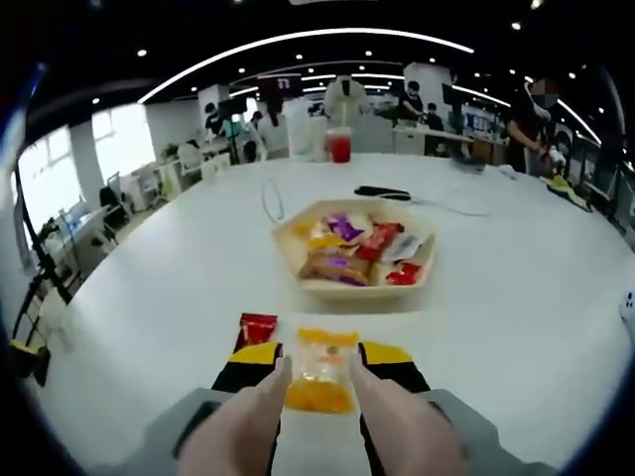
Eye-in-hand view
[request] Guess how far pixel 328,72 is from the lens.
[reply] 4659 millimetres
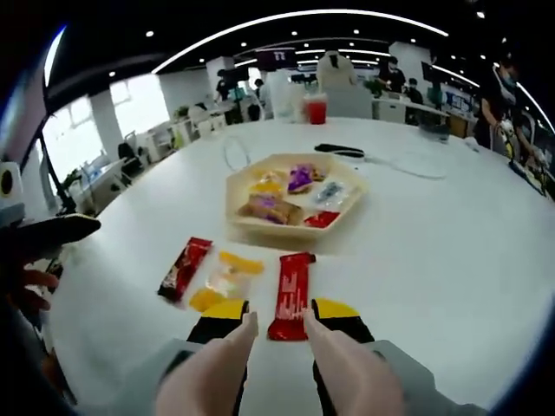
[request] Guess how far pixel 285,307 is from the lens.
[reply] 140 millimetres
